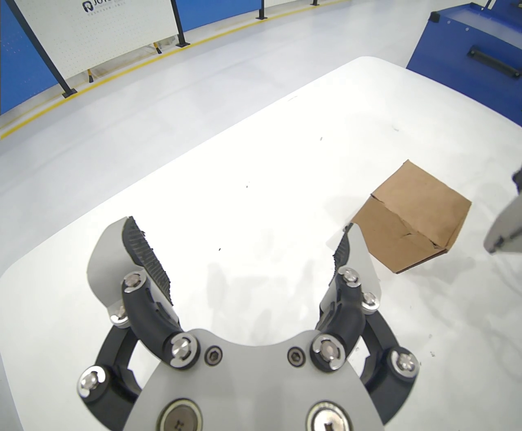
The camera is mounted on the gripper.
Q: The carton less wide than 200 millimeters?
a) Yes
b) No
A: a
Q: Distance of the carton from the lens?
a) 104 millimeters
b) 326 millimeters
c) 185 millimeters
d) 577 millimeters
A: c
